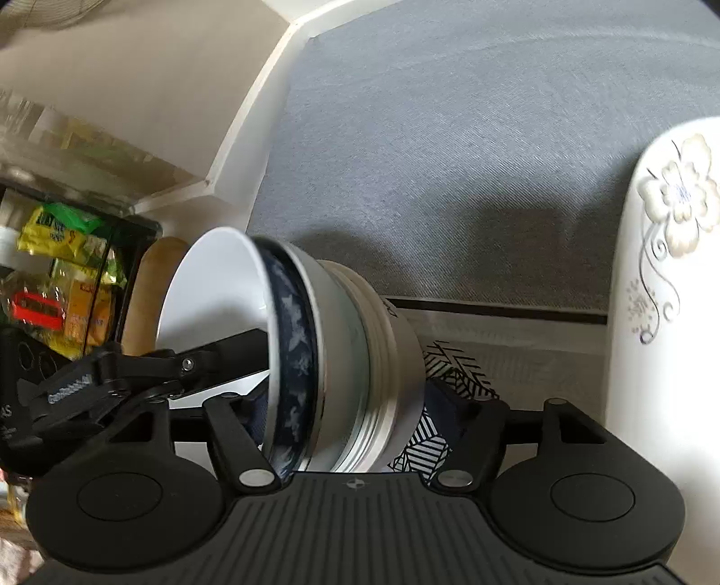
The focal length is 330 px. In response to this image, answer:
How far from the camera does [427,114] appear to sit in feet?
0.700

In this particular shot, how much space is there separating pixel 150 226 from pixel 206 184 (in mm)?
287

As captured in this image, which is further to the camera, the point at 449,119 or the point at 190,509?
the point at 449,119

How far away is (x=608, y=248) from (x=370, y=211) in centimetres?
15.2

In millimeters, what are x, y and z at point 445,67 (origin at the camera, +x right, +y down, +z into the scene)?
(72, -184, 213)

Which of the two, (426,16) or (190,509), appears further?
(426,16)

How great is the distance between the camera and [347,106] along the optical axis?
265 millimetres

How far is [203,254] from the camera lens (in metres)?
0.147

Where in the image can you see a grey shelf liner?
(450, 135)

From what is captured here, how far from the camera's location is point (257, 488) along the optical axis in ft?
0.175

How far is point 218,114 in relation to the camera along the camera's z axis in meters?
0.274

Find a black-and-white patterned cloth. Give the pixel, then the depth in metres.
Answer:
(426, 443), 0.158 metres

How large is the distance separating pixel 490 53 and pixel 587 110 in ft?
0.311

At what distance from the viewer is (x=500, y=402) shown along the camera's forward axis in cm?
8.9

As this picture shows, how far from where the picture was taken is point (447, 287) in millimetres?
178

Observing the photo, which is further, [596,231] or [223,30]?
[223,30]

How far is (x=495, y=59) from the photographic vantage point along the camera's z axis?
18.7cm

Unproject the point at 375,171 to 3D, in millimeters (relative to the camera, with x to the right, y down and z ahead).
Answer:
(15, -92, 229)

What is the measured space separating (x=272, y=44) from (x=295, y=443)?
0.396 metres
